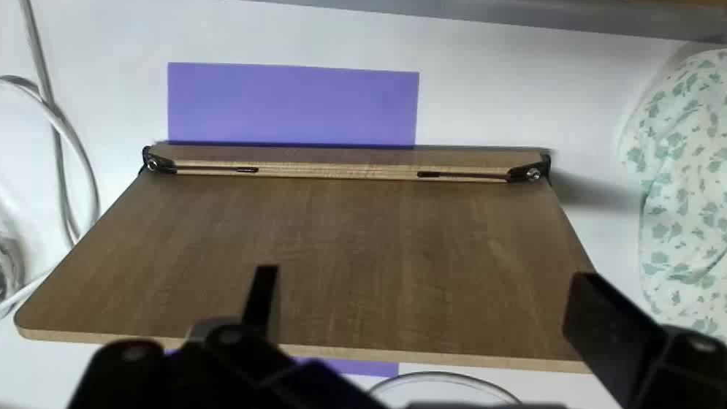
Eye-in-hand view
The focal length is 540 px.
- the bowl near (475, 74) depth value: Not found.
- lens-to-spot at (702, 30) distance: 21 inches.
